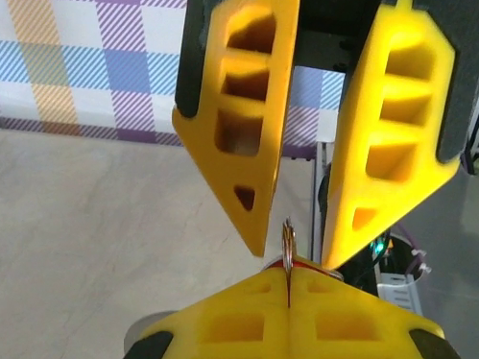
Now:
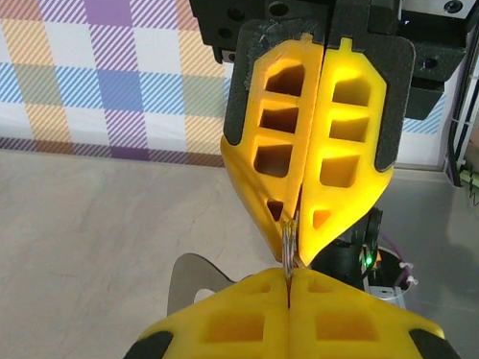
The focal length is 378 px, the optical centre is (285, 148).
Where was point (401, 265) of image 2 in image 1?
[414, 252]
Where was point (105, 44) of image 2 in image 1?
[112, 23]
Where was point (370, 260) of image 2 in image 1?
[381, 247]
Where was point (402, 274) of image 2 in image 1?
[414, 261]
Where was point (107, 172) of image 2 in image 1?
[114, 153]
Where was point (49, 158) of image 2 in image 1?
[55, 139]
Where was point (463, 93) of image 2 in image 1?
out of view
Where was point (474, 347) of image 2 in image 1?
out of view
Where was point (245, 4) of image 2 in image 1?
moved
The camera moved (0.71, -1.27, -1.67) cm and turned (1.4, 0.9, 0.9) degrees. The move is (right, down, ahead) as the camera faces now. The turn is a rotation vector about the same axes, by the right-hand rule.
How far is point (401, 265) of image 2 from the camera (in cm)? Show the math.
Same point in image 1: (414, 252)
Lens distortion: small
Corrected for the turn = (414, 252) rotated by (-1.4, -0.9, -0.9) degrees = (410, 259)
Shift in x = 410 − 401 = 9 px, too small to triangulate
Estimated depth ≈ 54.1 cm
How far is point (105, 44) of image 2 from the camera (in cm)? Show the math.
Same point in image 1: (112, 23)
Lens distortion: small
Corrected for the turn = (112, 23) rotated by (-1.4, -0.9, -0.9) degrees = (104, 35)
Shift in y = 35 − 44 = -9 px, too small to triangulate
Estimated depth ≈ 73.9 cm
